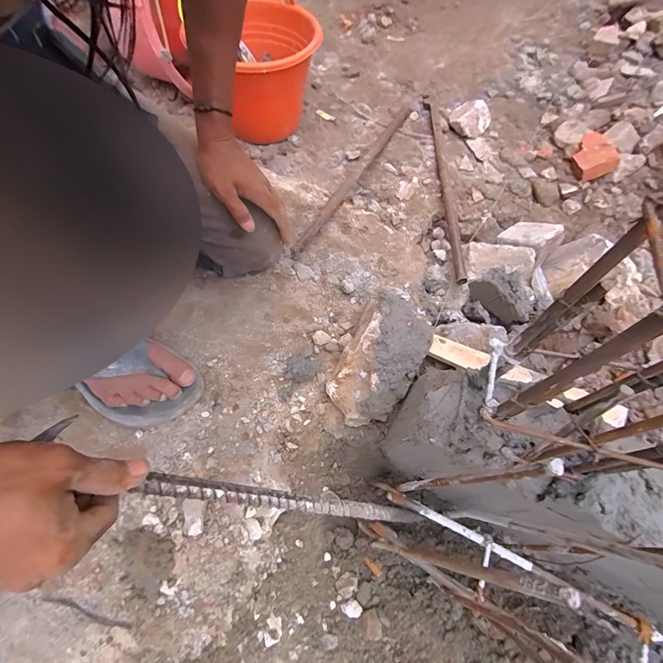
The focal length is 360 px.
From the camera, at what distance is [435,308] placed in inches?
29.94

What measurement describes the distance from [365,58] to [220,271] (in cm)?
92.1

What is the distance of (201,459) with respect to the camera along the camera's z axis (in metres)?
0.512

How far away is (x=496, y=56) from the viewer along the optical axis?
1133mm

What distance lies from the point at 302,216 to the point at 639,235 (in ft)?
1.987

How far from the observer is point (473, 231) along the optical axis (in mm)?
868

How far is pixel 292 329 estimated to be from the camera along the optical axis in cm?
62.7

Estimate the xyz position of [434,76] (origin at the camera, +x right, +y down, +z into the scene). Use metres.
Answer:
(0.299, -0.741, 1.062)

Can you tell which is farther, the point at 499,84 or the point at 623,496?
the point at 499,84

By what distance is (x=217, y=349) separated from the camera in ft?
1.934

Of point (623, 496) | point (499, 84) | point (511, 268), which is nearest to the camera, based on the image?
point (623, 496)

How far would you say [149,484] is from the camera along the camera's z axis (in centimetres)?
30.3

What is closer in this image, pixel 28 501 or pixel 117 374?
pixel 28 501

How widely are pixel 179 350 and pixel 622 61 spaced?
1518 mm

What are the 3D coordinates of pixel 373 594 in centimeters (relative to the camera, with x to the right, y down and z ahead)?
(6.4, 39.7, 55.1)

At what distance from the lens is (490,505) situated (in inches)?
19.24

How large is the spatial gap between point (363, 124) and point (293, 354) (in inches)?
26.45

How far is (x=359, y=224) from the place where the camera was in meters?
0.738

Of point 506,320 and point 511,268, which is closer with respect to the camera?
point 506,320

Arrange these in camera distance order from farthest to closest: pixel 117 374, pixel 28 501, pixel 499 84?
pixel 499 84 → pixel 117 374 → pixel 28 501

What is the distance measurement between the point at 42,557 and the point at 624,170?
1.209 meters

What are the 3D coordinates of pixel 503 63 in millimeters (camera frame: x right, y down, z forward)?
(523, -816, 1112)

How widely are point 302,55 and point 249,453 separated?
29.98 inches
